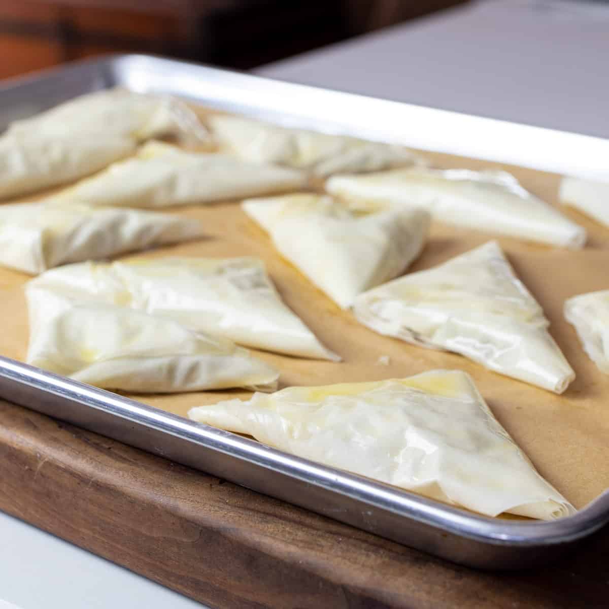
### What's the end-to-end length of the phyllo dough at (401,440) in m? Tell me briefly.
It comes to about 0.123 m.

